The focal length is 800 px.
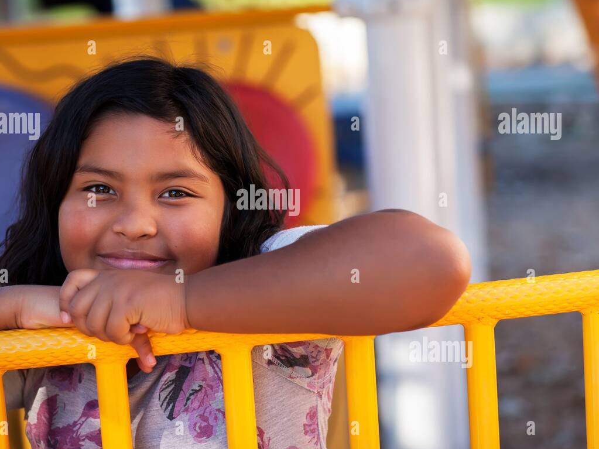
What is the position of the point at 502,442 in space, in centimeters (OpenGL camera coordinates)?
(83, -89, -331)

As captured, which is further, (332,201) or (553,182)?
(553,182)

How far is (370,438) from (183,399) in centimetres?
27

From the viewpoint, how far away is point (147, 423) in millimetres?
1128

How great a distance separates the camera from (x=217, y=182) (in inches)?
48.6

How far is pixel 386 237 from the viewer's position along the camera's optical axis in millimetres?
922

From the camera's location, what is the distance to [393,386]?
2.44 meters

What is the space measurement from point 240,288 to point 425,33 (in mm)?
1583

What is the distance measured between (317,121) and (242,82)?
301mm

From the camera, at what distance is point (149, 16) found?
293cm

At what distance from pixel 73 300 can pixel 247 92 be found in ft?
6.24

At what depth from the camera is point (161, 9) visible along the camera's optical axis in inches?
175

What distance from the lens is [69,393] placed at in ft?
3.83

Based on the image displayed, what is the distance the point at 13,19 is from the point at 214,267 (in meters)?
8.63

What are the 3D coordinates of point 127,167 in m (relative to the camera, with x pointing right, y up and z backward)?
(-0.24, 0.08, -1.12)

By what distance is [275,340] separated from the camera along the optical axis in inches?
39.5

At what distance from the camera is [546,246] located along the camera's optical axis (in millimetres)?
6543

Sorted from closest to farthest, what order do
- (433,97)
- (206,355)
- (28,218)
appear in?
(206,355)
(28,218)
(433,97)

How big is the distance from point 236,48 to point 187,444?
2.02 m

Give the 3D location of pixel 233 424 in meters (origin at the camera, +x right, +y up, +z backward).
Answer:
(-0.08, -0.25, -1.01)

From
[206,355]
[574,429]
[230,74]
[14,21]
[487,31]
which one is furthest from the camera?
[487,31]

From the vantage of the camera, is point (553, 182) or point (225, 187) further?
point (553, 182)

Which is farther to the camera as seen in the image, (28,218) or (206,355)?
(28,218)
